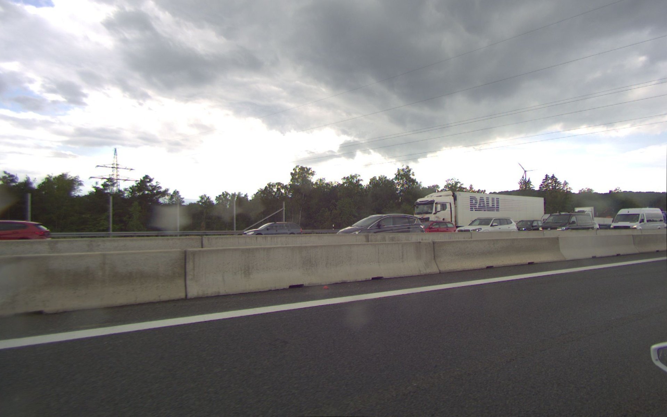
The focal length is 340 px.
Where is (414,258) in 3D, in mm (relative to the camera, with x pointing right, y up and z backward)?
(1966, -1133, -8600)

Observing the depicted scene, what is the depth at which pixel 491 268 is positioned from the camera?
30.8ft

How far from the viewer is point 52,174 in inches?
2219

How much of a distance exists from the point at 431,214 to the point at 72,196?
58195 millimetres

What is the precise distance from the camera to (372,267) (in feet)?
25.8

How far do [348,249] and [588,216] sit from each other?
57732 mm

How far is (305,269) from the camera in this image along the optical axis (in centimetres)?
700

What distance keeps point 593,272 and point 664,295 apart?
8.87 feet

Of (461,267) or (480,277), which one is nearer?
(480,277)

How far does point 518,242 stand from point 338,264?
6.67 m

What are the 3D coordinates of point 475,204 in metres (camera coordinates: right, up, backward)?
(12.57, 0.59, -30.94)

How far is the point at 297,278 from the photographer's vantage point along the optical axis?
6846 mm

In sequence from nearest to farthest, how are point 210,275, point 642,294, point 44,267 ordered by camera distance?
point 44,267 < point 210,275 < point 642,294

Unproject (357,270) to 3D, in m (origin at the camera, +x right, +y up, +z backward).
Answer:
(0.49, -1.27, -7.61)

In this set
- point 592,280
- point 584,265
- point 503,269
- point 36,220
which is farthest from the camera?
point 36,220

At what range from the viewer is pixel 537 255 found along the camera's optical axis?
1113 cm

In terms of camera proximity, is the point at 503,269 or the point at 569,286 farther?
the point at 503,269

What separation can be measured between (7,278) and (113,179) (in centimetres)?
6282

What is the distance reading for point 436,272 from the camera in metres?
8.58

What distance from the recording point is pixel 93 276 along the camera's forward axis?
5220 mm

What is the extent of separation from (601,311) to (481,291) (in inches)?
79.7

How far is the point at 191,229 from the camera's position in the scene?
3338 cm
